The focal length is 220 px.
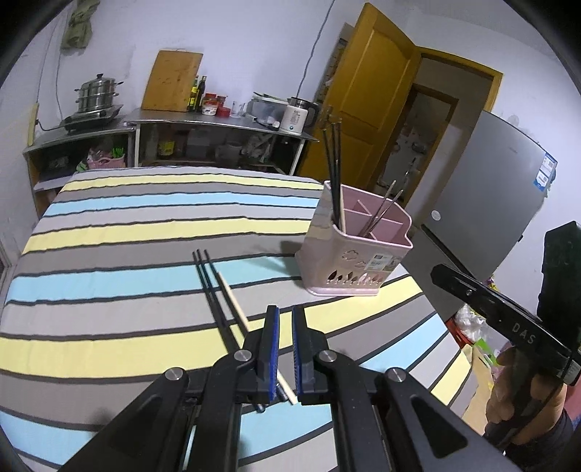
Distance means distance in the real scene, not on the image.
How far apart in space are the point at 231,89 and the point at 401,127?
9.077ft

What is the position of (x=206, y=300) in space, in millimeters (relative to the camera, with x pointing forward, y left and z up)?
(260, 100, -58)

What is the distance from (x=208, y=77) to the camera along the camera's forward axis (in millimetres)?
1084

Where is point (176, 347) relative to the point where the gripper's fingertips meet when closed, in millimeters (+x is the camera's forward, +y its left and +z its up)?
(71, 118, -65)

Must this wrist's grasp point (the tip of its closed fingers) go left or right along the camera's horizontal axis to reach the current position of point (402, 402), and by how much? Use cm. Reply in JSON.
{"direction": "right", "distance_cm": 3.5}

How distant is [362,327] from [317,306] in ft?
0.246

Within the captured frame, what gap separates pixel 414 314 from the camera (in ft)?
1.168

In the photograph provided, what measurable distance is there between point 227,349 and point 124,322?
0.410ft

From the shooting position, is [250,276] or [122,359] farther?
[250,276]

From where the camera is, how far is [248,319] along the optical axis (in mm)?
261

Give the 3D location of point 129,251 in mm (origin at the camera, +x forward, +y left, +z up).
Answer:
(269, 233, 3)

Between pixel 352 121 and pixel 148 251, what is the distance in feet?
5.560

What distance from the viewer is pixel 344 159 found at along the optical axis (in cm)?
169.3

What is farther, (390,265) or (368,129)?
(368,129)

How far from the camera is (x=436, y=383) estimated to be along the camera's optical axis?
0.249 m

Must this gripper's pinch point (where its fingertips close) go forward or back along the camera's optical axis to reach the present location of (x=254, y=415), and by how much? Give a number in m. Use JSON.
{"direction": "forward", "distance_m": 0.045}

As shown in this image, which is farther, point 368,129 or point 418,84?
point 418,84

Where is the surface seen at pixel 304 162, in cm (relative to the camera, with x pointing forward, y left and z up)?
(153.9, -12.2, 67.0)

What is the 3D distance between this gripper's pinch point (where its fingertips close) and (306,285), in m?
0.204

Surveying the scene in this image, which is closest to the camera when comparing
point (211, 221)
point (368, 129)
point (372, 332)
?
point (372, 332)

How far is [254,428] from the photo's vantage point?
0.164 metres

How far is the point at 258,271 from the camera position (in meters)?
0.324

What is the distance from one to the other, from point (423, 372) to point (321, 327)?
0.617 feet

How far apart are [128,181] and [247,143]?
1201mm

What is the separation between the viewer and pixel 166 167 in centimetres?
49.8

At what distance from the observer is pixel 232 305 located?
0.268 m

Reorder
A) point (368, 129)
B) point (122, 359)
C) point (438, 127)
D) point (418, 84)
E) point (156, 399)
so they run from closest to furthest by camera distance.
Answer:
1. point (156, 399)
2. point (122, 359)
3. point (368, 129)
4. point (418, 84)
5. point (438, 127)
